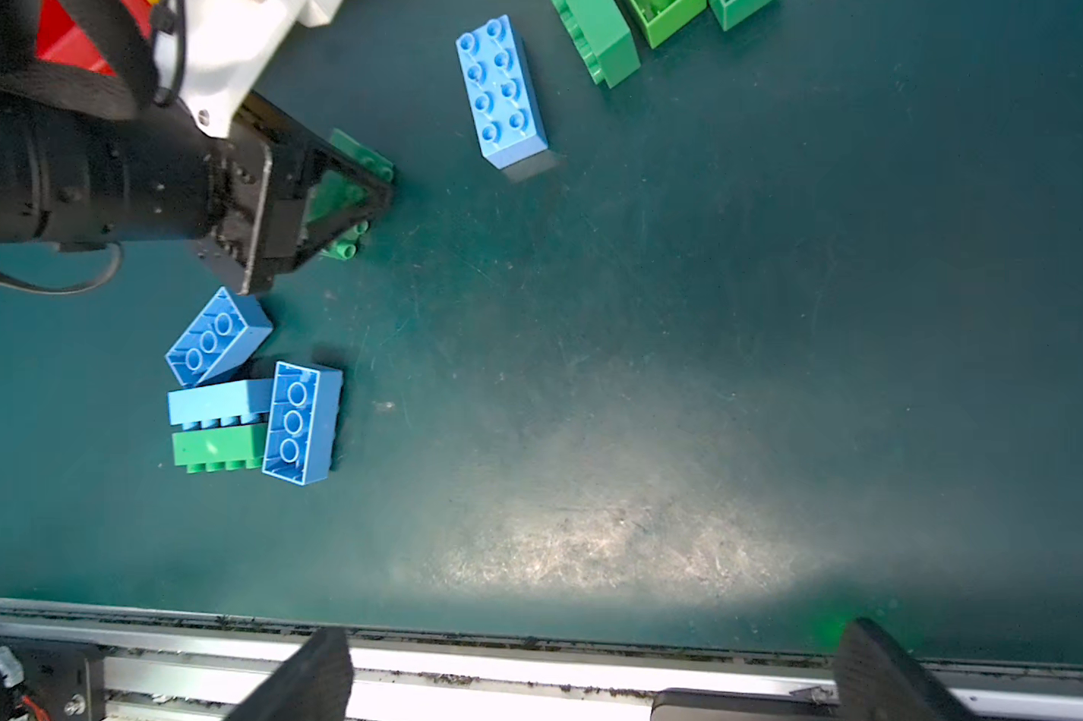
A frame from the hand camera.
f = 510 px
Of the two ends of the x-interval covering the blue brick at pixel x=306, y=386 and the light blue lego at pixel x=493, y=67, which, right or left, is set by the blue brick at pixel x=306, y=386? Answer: Left
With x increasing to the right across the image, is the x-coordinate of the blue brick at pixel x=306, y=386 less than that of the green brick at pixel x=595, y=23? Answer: Yes
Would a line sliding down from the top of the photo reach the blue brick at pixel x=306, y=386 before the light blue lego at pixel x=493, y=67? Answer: No
